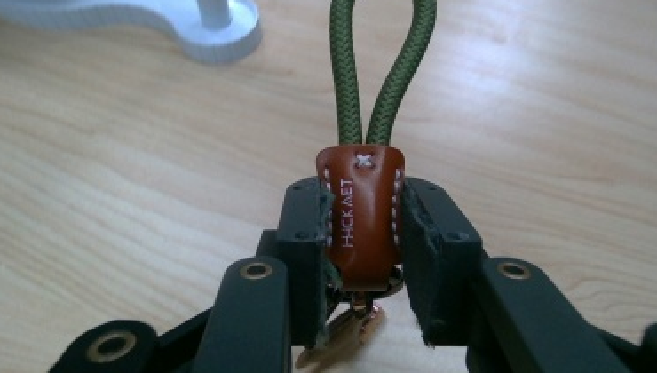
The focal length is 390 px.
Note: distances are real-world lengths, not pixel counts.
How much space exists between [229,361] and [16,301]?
7.36 inches

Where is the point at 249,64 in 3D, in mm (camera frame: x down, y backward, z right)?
(-83, -264, -54)

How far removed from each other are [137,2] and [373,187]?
264 millimetres

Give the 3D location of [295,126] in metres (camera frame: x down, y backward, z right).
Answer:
(-0.037, -0.239, -0.020)

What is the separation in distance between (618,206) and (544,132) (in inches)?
2.40

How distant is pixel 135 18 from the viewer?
0.28m

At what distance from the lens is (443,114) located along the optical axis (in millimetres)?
249

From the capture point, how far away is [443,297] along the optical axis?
75 millimetres

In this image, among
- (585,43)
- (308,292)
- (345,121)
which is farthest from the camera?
(585,43)

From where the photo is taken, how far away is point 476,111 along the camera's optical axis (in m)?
0.25

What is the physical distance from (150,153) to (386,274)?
180 millimetres

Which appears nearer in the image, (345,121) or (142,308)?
(345,121)

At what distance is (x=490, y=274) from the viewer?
6.9cm

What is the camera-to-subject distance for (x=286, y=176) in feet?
0.72

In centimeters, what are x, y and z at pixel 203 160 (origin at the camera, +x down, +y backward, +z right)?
(-1.5, -22.3, -7.2)

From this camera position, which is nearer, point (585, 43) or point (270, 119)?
point (270, 119)

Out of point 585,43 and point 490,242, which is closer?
point 490,242

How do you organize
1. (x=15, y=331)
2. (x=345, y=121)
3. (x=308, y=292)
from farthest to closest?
(x=15, y=331), (x=345, y=121), (x=308, y=292)

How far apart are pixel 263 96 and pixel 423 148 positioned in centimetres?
10.6

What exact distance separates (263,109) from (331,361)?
0.15m

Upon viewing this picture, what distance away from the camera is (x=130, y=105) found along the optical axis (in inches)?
9.51

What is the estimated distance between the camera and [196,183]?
0.706 ft

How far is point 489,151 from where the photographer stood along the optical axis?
0.776 ft
